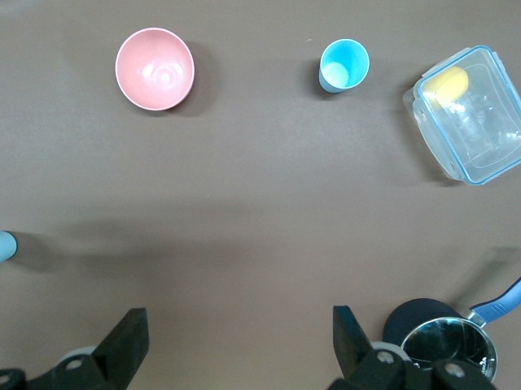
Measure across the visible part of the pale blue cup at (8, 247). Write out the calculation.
Actual size: about 5.1 cm
Edges: (8, 232), (8, 258)
Apparent size = 258 - 232 = 26 px
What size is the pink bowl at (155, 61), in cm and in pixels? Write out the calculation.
Actual size: about 13.8 cm
Edges: (154, 28), (154, 110)
Apparent size = 110 - 28 = 82 px
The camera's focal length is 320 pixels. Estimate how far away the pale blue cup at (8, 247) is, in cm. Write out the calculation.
Distance = focal length * actual size / apparent size = 320 * 5.1 / 26 = 62.8 cm
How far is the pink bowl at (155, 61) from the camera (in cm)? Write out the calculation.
Distance = focal length * actual size / apparent size = 320 * 13.8 / 82 = 53.9 cm
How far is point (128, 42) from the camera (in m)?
0.539
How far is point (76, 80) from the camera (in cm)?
58.9
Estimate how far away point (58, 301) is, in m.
0.643
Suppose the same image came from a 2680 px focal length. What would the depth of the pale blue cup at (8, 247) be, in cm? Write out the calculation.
Distance = focal length * actual size / apparent size = 2680 * 5.1 / 26 = 525.7 cm
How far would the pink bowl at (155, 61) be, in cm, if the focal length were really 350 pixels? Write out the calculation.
Distance = focal length * actual size / apparent size = 350 * 13.8 / 82 = 58.9 cm
